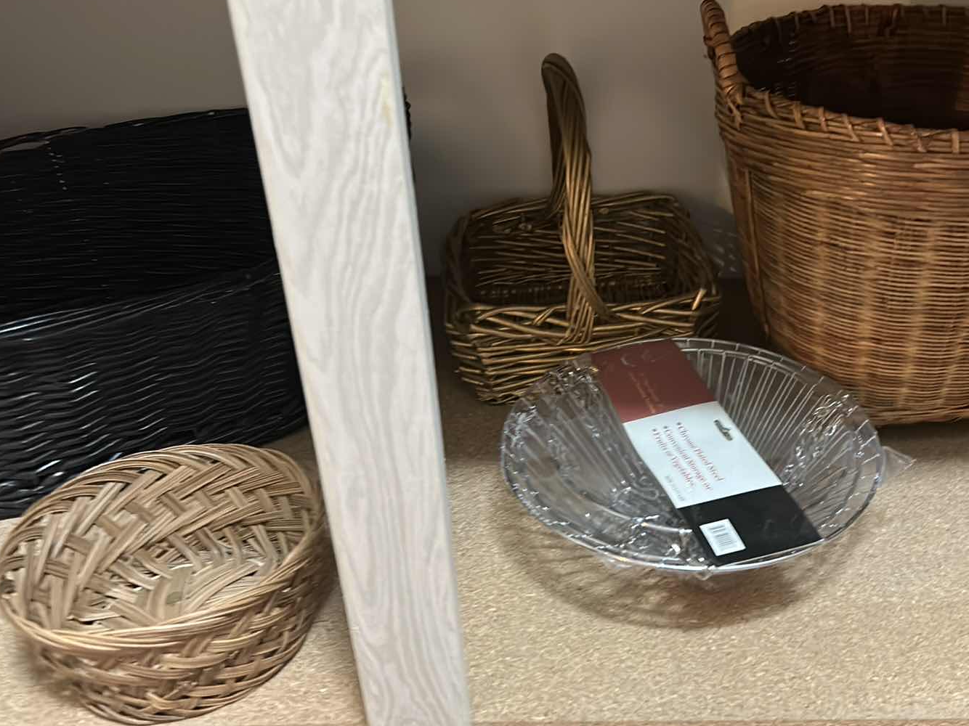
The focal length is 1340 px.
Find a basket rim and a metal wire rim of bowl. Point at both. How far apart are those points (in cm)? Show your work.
Basket rim: pixel (952, 136), depth ≈ 89.0 cm
Metal wire rim of bowl: pixel (681, 532), depth ≈ 93.5 cm
Offset in the image plane ≈ 32.4 cm
Depth offset = 93.5 - 89.0 = 4.5 cm
Total distance = sqrt(offset in the image plane^2 + depth offset^2) = sqrt(32.4^2 + 4.5^2) = 32.7 cm
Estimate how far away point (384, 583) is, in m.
0.802
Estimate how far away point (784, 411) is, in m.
1.066
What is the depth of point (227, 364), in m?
1.012
